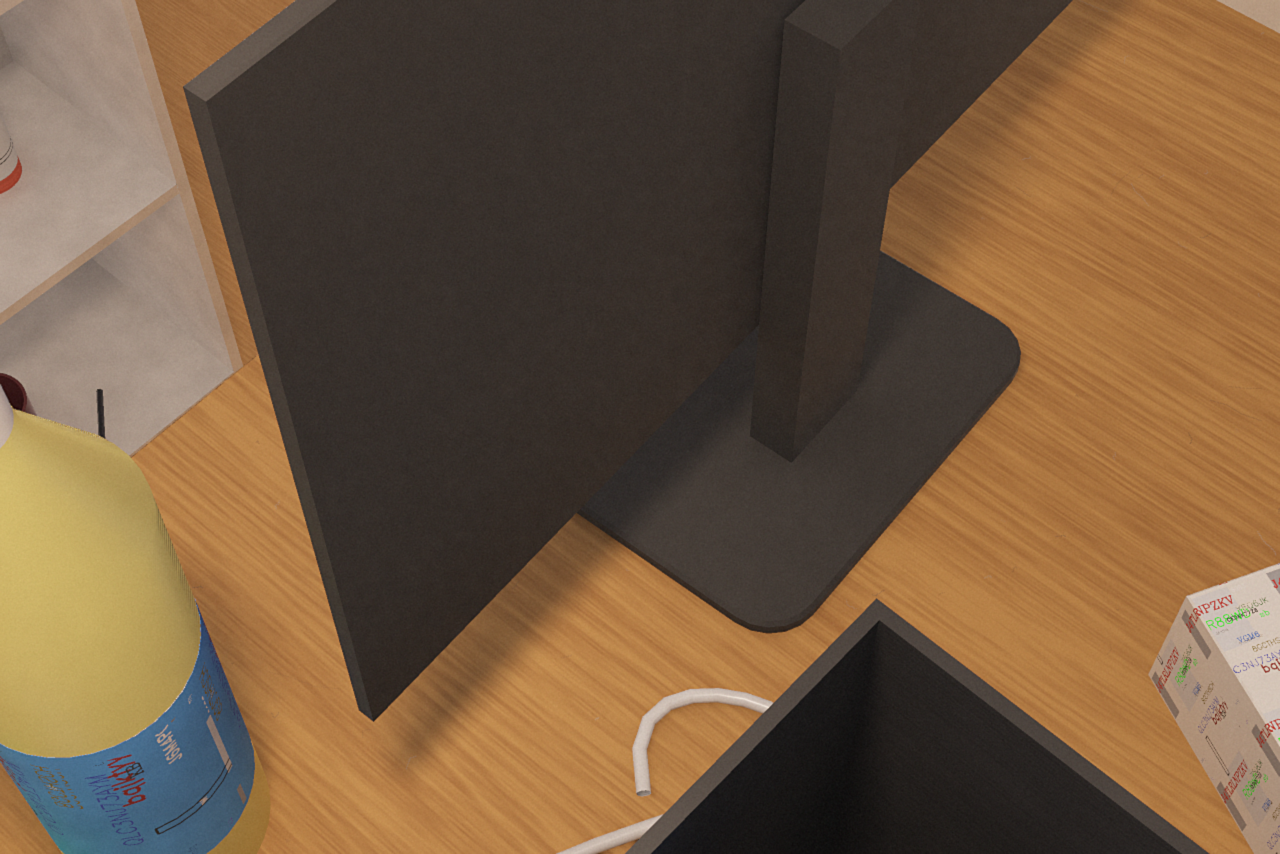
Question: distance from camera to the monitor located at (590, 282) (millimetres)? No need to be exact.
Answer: Around 674 mm.

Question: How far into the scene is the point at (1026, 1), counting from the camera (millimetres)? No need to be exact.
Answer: Around 898 mm.

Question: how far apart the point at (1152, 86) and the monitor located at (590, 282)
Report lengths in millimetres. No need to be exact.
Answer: Around 507 mm.

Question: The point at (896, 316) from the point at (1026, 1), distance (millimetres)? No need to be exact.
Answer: Around 166 mm.

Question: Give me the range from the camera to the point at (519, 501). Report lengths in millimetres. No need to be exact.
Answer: Around 728 mm.

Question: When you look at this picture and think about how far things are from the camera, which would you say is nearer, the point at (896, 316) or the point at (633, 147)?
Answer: The point at (633, 147).

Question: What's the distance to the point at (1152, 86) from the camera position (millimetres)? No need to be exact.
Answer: Around 1053 mm.

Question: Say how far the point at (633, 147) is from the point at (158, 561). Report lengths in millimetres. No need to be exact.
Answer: Around 213 mm.

